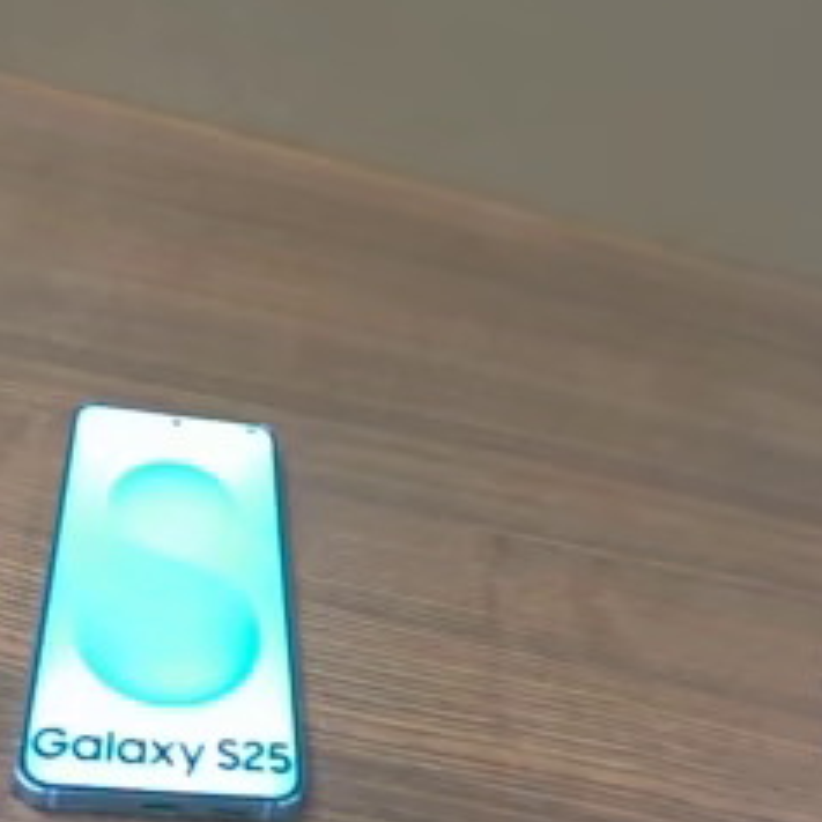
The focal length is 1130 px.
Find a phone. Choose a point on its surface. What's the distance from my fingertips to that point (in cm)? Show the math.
Where the fingertips would meet: at (320, 672), depth ≈ 9.5 cm
Phone: at (164, 726), depth ≈ 28.0 cm
Forward = object depth - fingertip depth = 28.0 - 9.5 = 18.5 cm
Right of the fingertips ≈ -4.1 cm
Down from the fingertips ≈ 7.9 cm
Total distance = √(forward² + right² + down²) = √(18.5² + (-4.1)² + 7.9²) = 20.5 cm
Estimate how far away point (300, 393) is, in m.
0.43
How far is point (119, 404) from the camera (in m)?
0.40
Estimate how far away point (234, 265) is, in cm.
49.7
